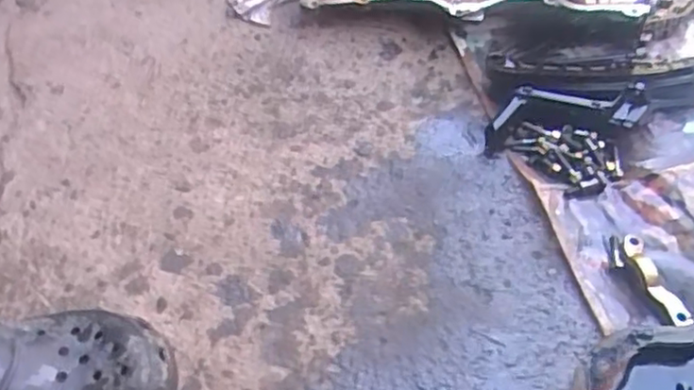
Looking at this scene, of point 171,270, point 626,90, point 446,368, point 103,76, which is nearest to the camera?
point 446,368

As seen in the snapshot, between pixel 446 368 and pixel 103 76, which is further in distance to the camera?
pixel 103 76

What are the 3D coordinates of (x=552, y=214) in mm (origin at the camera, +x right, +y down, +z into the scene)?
(196, 19, 628)

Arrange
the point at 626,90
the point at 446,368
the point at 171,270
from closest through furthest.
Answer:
the point at 446,368
the point at 171,270
the point at 626,90

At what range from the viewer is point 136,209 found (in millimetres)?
647

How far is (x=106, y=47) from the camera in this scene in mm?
790

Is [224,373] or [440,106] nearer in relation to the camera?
[224,373]

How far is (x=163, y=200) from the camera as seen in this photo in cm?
65.3

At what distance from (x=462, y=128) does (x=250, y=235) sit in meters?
0.255

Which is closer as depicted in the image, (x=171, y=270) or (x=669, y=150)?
(x=171, y=270)

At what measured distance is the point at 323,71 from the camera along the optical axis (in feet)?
2.487

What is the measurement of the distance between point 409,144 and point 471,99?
0.100 meters

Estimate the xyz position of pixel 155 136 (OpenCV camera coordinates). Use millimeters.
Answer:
(-206, -63, 705)

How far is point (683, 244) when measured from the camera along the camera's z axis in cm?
60.6

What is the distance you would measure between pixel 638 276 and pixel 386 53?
374 millimetres

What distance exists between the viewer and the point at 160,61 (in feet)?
2.527

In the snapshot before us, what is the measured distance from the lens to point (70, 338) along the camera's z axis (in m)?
0.517

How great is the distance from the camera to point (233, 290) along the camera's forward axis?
0.588 meters

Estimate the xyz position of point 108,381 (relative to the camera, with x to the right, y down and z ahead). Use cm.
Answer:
(-17.6, 13.7, 49.0)

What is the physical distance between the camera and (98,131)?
71.0 centimetres

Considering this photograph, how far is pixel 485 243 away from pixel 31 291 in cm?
41.7

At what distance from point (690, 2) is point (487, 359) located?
0.511m

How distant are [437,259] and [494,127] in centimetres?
16.4
